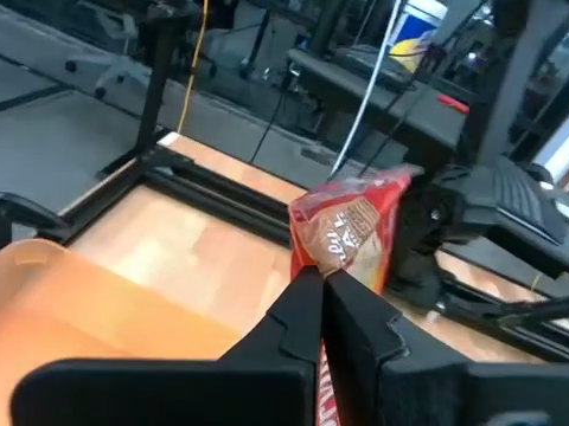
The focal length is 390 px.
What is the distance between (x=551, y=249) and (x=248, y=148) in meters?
2.217

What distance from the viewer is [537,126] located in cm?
322.2

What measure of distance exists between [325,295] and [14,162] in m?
2.123

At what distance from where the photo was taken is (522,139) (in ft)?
10.896

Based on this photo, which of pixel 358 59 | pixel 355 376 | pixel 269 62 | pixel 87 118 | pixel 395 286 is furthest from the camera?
pixel 269 62

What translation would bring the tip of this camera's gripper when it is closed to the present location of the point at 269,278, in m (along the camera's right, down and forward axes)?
(-0.027, 0.057, 0.339)

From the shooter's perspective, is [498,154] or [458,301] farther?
[458,301]

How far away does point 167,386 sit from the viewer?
0.035 meters

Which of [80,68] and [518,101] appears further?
[80,68]

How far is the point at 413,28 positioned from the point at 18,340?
3.751 feet

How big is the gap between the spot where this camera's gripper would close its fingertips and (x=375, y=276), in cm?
2.1

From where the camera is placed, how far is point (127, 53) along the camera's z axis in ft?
9.393

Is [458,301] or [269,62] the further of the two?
[269,62]

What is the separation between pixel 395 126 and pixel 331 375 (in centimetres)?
76.0

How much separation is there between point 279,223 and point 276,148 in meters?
2.428

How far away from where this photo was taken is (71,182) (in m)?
1.809

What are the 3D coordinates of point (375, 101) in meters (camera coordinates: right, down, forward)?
(0.191, -0.236, 0.811)

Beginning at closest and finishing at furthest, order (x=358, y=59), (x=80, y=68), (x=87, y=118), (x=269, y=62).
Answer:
(x=358, y=59)
(x=87, y=118)
(x=80, y=68)
(x=269, y=62)

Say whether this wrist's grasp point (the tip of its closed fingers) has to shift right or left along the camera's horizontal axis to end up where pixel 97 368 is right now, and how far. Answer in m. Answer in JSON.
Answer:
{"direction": "left", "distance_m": 0.027}

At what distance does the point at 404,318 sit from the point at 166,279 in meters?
0.346

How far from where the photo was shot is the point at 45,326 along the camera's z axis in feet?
0.976

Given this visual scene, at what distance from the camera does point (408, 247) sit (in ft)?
1.573

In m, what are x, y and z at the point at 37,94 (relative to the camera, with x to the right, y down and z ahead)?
(-1.520, -0.733, 2.341)

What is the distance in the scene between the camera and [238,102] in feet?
10.999

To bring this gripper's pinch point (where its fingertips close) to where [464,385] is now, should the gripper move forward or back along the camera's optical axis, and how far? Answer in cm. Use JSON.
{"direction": "back", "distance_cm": 7.3}

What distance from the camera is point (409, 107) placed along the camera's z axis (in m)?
0.820

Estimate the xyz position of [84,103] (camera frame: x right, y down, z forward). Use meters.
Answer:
(-1.301, -0.715, 2.486)
